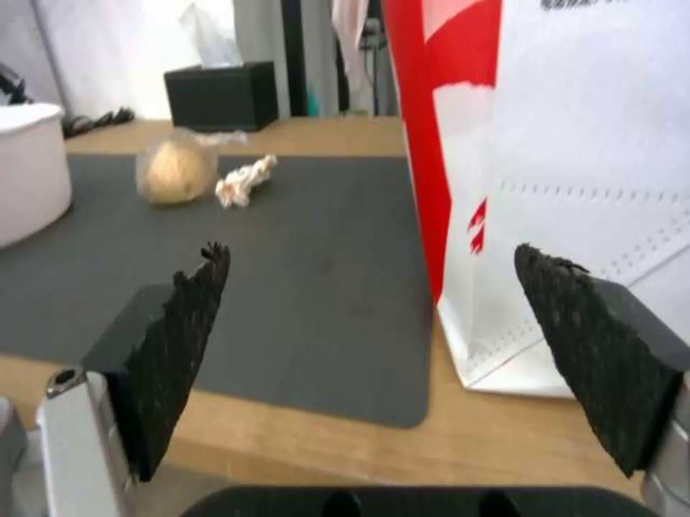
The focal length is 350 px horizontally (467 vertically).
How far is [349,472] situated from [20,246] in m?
0.410

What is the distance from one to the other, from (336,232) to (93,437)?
1.007 ft

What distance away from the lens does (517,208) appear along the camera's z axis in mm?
171

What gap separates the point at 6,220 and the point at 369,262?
38.2 cm

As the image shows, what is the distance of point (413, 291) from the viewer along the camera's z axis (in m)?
0.284

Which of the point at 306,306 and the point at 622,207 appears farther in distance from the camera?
the point at 306,306

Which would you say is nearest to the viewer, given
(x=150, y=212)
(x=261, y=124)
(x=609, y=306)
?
(x=609, y=306)

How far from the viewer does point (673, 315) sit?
0.168 m

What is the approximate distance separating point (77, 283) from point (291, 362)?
0.224 metres

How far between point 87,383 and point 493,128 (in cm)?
16.6

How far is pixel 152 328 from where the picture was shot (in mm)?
79

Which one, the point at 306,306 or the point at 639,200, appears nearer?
the point at 639,200

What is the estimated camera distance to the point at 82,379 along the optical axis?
0.068 metres

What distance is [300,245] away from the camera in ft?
1.134

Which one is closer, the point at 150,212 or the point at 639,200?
the point at 639,200

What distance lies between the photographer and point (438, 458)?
0.595 ft

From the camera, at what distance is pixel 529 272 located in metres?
0.115

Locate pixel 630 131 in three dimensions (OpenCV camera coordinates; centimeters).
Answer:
(12.1, -4.1, 14.8)

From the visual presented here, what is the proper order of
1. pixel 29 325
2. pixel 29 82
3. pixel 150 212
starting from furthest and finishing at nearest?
pixel 29 82 → pixel 150 212 → pixel 29 325

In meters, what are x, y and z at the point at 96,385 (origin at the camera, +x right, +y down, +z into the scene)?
(-0.049, 0.019, 0.068)

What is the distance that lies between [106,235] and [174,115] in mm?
429

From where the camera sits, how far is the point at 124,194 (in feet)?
1.528

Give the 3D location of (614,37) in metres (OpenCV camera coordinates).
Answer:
(0.108, -0.067, 0.140)
